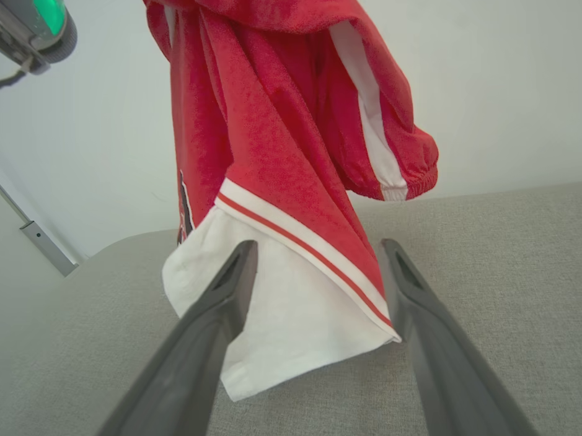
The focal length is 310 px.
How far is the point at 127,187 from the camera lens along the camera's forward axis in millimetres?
832

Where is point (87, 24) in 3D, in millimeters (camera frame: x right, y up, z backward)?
(-396, 378, -613)

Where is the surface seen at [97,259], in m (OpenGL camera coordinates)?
(-0.370, -0.080, -0.621)

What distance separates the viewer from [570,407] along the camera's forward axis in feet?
0.57

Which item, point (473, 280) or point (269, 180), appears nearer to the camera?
point (269, 180)

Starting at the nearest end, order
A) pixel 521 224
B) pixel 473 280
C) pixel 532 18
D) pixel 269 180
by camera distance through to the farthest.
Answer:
pixel 269 180
pixel 473 280
pixel 521 224
pixel 532 18

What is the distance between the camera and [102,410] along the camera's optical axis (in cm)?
30.6

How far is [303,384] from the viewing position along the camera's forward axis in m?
0.25

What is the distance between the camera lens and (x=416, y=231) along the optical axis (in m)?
0.37

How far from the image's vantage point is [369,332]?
20.0cm

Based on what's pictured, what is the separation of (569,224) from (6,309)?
1285 millimetres

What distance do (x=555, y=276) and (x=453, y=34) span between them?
0.38 meters

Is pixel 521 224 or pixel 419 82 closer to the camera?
pixel 521 224

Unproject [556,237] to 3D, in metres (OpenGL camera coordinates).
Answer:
(0.282, -0.021, -0.288)

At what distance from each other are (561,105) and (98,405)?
0.72 m

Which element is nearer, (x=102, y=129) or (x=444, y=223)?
(x=444, y=223)

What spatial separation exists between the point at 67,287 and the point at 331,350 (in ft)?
1.80

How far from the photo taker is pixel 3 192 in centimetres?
95.3

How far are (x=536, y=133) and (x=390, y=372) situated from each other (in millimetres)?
473

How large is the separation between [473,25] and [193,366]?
0.55 m

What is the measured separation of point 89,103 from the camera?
0.72 metres

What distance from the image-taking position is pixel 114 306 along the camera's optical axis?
1.454 feet

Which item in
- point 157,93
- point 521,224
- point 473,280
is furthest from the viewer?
point 157,93
